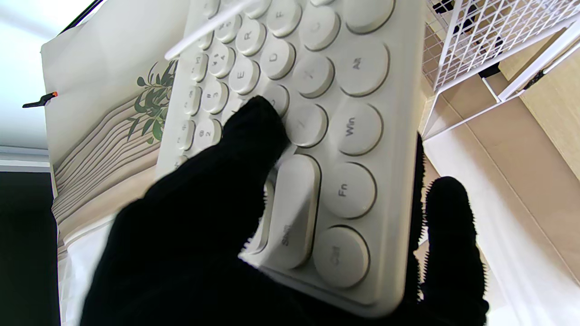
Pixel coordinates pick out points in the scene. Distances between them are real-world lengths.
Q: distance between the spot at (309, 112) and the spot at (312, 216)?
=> Approx. 0.043 m.
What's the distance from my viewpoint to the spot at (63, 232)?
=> Approx. 0.661 m.
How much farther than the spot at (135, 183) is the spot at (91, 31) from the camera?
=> Approx. 0.371 m.
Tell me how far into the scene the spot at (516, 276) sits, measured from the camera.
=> Approx. 0.364 m.
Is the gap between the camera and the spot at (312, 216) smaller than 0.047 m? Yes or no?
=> No.
